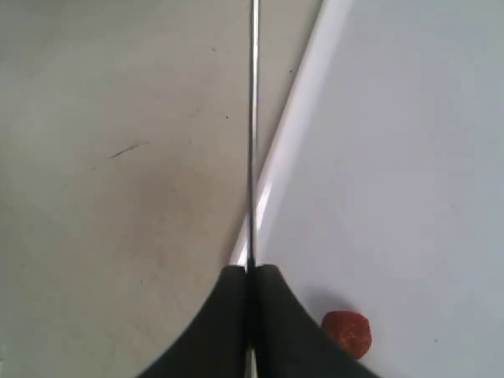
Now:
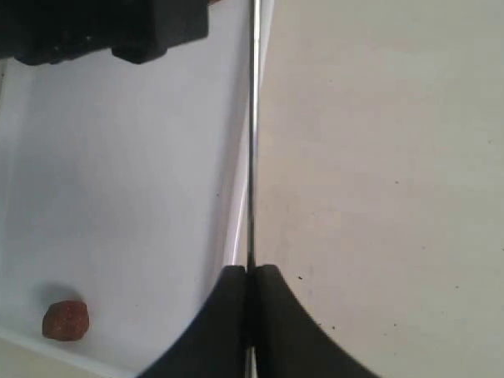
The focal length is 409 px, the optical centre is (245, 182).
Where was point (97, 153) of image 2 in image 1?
[400, 157]
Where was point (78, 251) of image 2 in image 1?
[361, 260]
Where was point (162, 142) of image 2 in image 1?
[497, 153]
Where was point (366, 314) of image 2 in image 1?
out of view
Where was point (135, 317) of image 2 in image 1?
[433, 354]
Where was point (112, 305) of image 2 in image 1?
[401, 332]
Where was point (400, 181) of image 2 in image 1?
out of view
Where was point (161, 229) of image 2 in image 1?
[485, 257]
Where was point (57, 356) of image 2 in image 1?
hidden
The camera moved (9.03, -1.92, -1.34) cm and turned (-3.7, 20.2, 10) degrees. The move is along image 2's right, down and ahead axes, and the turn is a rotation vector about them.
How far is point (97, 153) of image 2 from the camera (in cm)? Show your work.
Same point in image 1: (400, 157)
Lens distortion: small
With the camera's turn undone = (400, 157) rotated by (3.7, -20.2, -10) degrees = (242, 120)
Shift in x = 242 - 97 = 145 px
Pixels from centre = 242 - 245 = -3 px
Depth = (focal length * move right - pixels from centre * move ahead) / shift = (409 * 9.03 - (-3) * (-1.34)) / 145 = (3693.27 - 4.02) / 145 = 3689.25 / 145 = 25.4 cm
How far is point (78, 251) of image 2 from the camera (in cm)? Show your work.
Same point in image 1: (361, 260)
Lens distortion: small
With the camera's turn undone = (361, 260) rotated by (3.7, -20.2, -10) degrees = (223, 222)
Shift in x = 223 - 78 = 145 px
Pixels from centre = 223 - 245 = -22 px
Depth = (focal length * move right - pixels from centre * move ahead) / shift = (409 * 9.03 - (-22) * (-1.34)) / 145 = (3693.27 - 29.48) / 145 = 3663.79 / 145 = 25.3 cm
